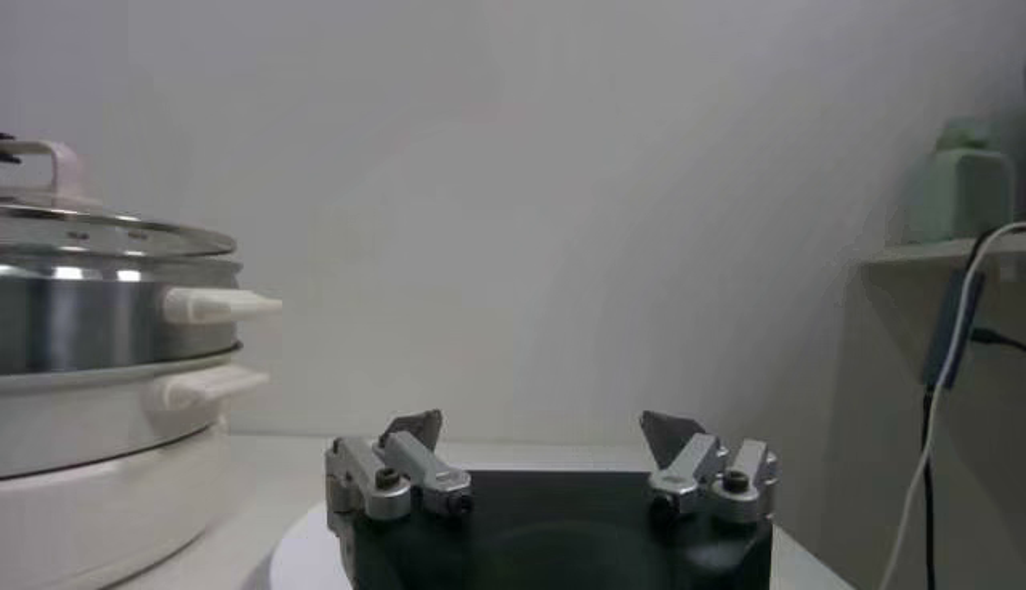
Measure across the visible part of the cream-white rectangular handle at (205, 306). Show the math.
Actual span ≈ 8.5 cm
Edge pixels: (164, 306), (281, 306)
Span in the image = 281 - 164 = 117 px
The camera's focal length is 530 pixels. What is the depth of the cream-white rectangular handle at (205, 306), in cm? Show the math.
Depth = focal length × actual span / span in the image = 530 × 8.5 / 117 = 38.5 cm
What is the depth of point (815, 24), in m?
0.737
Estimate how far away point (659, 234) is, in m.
0.736
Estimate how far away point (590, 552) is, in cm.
12.7
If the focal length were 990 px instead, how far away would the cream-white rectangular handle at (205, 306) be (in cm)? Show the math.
Depth = focal length × actual span / span in the image = 990 × 8.5 / 117 = 71.9 cm
